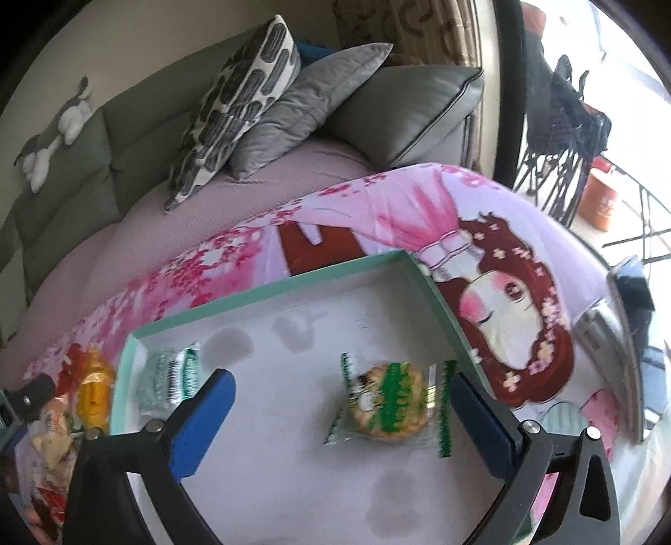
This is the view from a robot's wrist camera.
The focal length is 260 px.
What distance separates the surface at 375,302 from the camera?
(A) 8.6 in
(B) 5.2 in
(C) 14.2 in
(A)
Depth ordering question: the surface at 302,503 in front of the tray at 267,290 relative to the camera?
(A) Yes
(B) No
(A)
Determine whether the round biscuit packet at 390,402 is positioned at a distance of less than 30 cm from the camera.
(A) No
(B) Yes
(B)
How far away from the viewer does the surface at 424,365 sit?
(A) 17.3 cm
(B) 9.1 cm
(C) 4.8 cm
(A)
